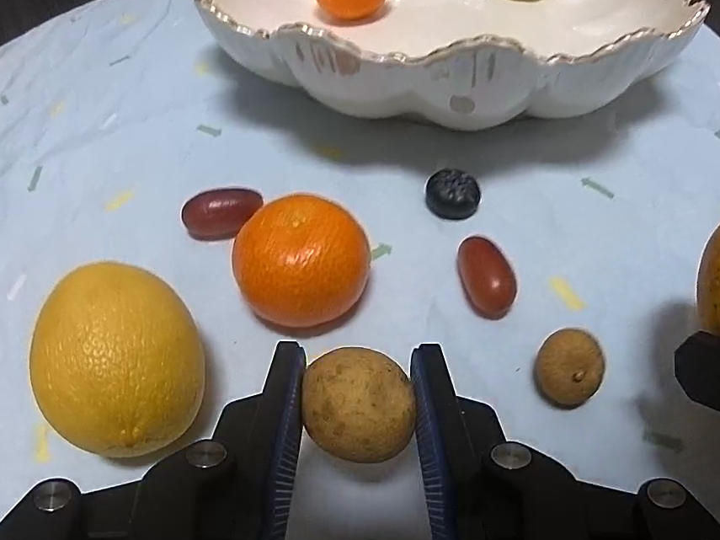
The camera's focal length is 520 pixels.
How far into the scene is the small round brown fruit near 572,363, counting from the camera? Use millimeters. Format: JSON -> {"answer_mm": 137}
Quick one: is the mandarin near 301,253 under 70 mm wide? Format: JSON -> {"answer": true}
please estimate depth for the mandarin near 301,253
Use millimeters. Format: JSON -> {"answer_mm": 157}
